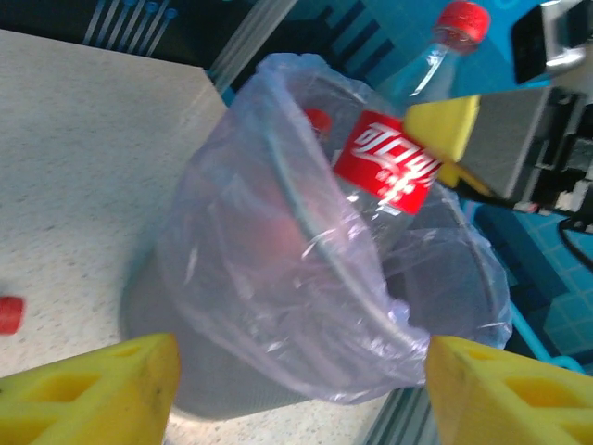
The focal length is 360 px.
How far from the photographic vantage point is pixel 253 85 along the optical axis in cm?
19.8

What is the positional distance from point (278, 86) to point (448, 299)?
0.251 meters

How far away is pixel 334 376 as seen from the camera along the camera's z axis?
8.09 inches

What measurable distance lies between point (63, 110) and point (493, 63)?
1.944 ft

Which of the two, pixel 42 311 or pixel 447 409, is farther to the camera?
pixel 42 311

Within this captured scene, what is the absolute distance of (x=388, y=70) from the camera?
60.5 cm

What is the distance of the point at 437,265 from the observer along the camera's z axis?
1.176 ft

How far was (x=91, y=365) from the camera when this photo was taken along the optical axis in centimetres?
7.2

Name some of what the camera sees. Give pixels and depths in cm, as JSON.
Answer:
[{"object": "bin", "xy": [278, 269], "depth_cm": 17.1}]

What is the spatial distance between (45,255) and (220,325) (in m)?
0.266

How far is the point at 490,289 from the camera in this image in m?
0.310

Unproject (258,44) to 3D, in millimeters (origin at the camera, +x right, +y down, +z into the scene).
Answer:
(-76, -353, 713)

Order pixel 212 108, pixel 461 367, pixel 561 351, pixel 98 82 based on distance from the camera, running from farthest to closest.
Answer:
1. pixel 212 108
2. pixel 561 351
3. pixel 98 82
4. pixel 461 367

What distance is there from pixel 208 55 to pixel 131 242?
0.468 metres

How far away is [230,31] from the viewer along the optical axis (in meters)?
0.698

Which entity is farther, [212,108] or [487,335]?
[212,108]

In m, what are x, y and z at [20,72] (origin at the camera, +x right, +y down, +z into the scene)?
(-0.336, -0.182, 0.436)

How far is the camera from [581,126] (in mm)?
191
